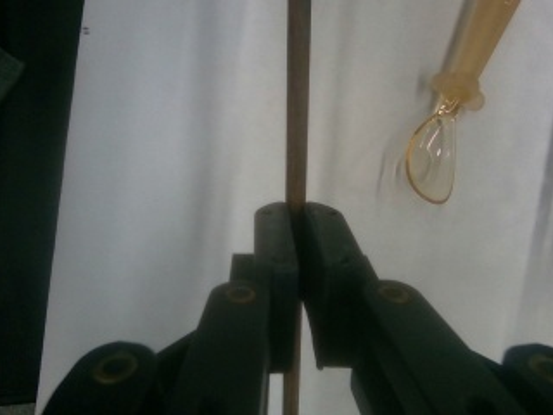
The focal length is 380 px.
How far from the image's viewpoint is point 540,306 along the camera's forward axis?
0.652 feet

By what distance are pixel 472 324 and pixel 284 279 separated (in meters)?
0.16

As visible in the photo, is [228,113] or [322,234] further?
[228,113]

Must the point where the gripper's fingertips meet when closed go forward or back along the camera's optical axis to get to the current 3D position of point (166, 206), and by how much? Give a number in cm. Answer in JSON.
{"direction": "forward", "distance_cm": 4.4}

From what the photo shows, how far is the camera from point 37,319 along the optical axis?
0.772 feet

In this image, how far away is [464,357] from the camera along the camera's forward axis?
0.05 meters

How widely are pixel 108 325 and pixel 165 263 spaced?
35 millimetres

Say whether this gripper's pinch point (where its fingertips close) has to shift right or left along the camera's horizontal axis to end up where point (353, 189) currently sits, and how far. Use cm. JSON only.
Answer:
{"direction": "right", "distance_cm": 3.0}

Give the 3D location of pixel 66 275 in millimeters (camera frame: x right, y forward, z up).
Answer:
(-86, 150, -28)

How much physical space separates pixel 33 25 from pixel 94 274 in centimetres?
13.4

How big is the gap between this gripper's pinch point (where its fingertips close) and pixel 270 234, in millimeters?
32

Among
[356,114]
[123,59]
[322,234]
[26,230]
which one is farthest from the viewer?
[26,230]

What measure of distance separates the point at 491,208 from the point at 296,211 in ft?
0.46

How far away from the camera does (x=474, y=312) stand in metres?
0.19

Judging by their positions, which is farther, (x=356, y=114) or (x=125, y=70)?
(x=356, y=114)

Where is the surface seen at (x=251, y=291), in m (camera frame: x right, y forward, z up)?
(-0.004, 0.066, -0.015)

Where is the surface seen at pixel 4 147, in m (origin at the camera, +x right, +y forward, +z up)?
(-0.142, 0.189, 0.031)

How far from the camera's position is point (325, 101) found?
0.547ft

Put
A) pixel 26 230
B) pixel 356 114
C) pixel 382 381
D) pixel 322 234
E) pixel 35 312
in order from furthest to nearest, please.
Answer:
1. pixel 35 312
2. pixel 26 230
3. pixel 356 114
4. pixel 322 234
5. pixel 382 381

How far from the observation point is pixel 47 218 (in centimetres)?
20.1

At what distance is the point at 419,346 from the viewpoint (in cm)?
5.6

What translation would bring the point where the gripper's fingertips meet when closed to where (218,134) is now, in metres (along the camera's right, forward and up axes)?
(-0.029, 0.046, 0.038)

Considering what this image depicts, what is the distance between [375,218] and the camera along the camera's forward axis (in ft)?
0.58

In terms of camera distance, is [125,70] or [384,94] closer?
[125,70]

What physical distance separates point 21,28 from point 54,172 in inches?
2.90

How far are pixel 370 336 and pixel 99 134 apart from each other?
5.20 inches

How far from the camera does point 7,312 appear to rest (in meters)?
0.24
